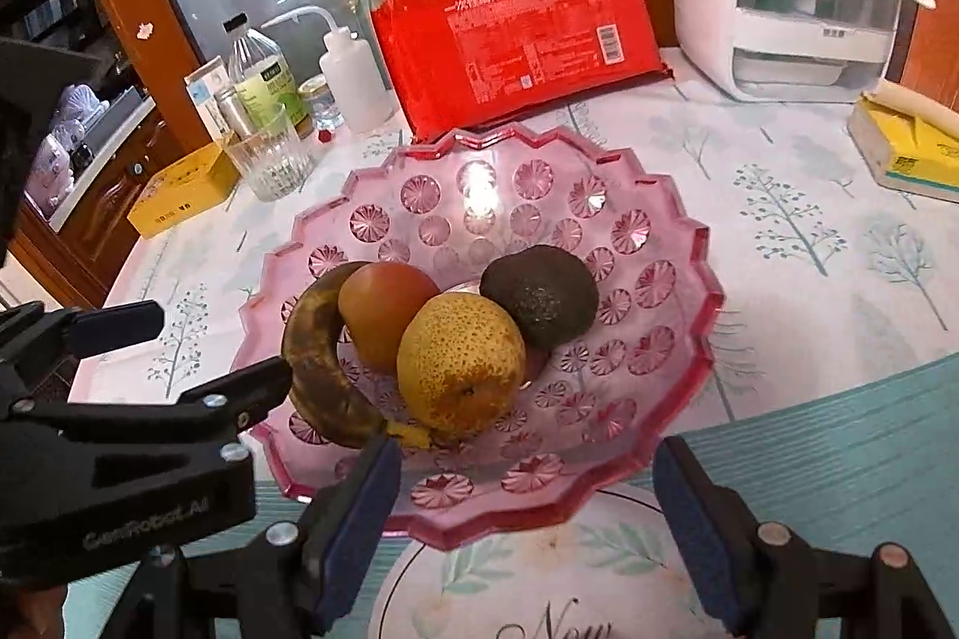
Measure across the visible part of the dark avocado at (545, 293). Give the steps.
Actual span ≈ 6.0 cm
Edge pixels: (510, 255), (583, 333)
Span in the image = √((583 - 510)² + (333 - 255)²) = 107 px
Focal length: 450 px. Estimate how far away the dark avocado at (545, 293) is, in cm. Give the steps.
Depth = focal length · actual span / span in the image = 450 · 6.0 / 107 = 25.2 cm
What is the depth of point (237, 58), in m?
0.387
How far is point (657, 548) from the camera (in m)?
0.203
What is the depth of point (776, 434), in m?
0.223
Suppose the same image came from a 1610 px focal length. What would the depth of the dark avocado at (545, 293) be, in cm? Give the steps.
Depth = focal length · actual span / span in the image = 1610 · 6.0 / 107 = 90.3 cm
